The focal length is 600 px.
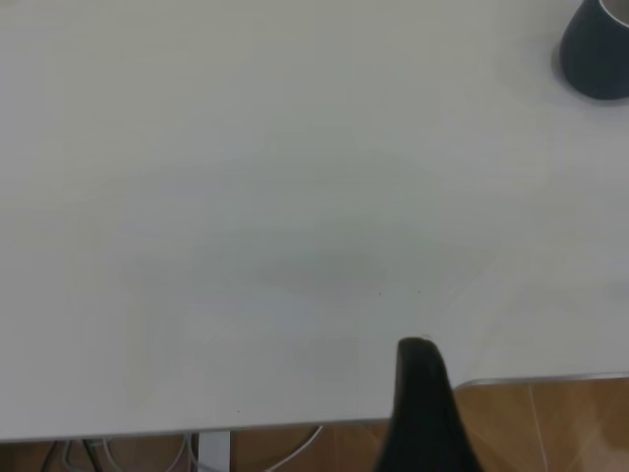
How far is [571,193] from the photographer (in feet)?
1.709

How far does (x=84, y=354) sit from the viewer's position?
18.25 inches

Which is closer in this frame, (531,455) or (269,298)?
(269,298)

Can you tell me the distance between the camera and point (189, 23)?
608mm

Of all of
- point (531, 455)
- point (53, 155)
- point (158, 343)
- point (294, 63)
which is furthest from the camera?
point (531, 455)

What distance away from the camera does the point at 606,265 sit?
1.614ft

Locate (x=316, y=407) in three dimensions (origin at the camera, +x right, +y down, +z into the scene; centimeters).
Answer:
(-0.3, 12.1, 44.5)

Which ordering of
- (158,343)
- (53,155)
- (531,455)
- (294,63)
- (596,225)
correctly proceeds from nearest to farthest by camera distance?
(158,343)
(596,225)
(53,155)
(294,63)
(531,455)

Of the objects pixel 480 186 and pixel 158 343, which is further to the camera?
pixel 480 186

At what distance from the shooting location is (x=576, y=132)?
54.8 cm

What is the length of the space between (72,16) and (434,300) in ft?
1.502

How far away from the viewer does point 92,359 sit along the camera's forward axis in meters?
0.462

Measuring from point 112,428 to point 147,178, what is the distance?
8.32 inches

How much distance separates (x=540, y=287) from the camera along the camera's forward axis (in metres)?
0.484

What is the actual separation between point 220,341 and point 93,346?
97 millimetres

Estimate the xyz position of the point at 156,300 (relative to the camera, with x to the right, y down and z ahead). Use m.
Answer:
(-0.131, 0.046, 0.481)

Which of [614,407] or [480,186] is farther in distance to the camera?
[614,407]

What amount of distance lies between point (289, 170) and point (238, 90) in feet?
0.333

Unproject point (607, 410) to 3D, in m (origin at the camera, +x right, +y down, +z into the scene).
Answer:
(0.614, 0.359, 1.303)

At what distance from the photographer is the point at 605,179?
52.6 centimetres

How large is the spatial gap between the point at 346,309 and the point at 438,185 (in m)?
0.141

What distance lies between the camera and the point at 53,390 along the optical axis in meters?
0.452

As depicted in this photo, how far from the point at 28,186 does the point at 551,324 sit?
451 millimetres
